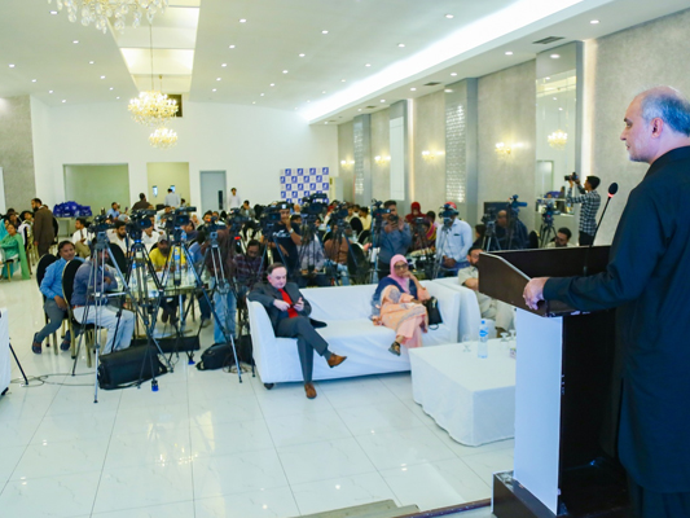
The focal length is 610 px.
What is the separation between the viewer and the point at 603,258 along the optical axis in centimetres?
224

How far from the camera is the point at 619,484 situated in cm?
225

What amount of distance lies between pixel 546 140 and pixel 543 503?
859cm

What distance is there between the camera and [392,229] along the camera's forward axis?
24.5 feet

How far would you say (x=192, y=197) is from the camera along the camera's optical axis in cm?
2069

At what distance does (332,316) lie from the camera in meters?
5.80

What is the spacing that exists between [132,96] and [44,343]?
44.0ft

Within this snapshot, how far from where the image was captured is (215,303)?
6474mm

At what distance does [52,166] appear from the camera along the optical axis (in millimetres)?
19240

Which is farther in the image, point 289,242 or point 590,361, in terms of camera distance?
point 289,242

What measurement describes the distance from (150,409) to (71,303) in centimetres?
173

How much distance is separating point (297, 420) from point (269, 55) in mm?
9759

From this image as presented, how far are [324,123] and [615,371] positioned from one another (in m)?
20.5

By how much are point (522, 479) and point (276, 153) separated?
19.9 m

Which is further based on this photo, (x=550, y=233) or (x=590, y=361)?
(x=550, y=233)

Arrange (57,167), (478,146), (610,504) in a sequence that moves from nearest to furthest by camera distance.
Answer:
1. (610,504)
2. (478,146)
3. (57,167)

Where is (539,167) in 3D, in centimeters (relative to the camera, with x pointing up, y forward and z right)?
(155, 1009, 330)

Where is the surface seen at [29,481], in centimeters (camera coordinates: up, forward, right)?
(-125, 354, -178)

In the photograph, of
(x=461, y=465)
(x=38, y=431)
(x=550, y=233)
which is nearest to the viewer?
(x=461, y=465)

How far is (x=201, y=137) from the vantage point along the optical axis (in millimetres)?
20593

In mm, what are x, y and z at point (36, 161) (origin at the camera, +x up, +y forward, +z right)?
(2705, 17362, -8499)

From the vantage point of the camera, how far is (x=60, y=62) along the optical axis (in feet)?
42.2

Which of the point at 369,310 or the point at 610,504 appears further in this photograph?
the point at 369,310
